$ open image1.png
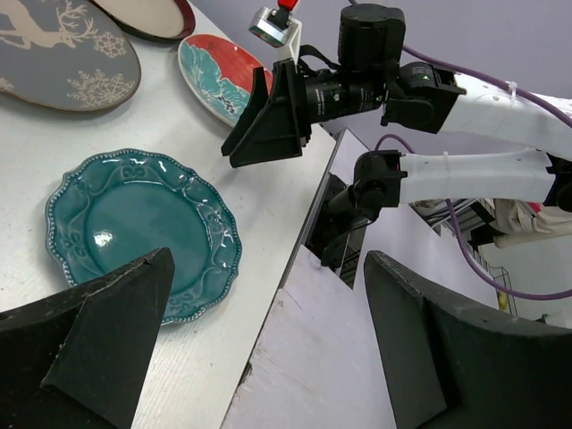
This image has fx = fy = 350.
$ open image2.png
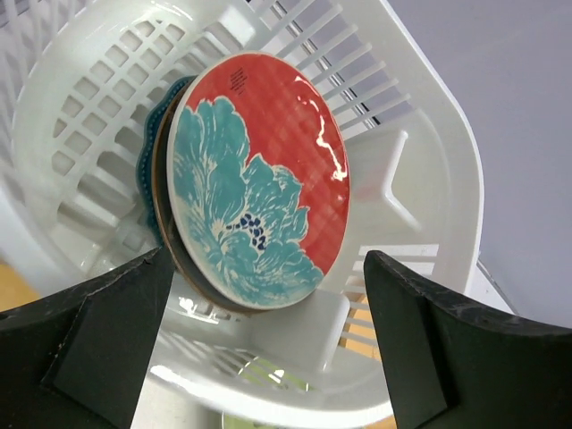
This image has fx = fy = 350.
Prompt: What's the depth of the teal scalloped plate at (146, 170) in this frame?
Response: Somewhere near 249 mm.

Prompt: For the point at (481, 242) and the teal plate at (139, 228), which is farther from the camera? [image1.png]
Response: The point at (481, 242) sits farther back.

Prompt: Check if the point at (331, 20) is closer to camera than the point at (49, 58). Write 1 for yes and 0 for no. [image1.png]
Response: 0

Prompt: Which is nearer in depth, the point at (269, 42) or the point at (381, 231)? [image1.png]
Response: I'd say the point at (269, 42).

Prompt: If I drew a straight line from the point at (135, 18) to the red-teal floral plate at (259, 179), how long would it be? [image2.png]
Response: It's about 193 mm.

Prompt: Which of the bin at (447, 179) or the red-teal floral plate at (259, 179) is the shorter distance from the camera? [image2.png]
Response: Going with the red-teal floral plate.

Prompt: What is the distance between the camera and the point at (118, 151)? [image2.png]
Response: That's 304 mm.

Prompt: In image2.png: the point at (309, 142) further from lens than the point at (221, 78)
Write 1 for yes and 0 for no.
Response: 1

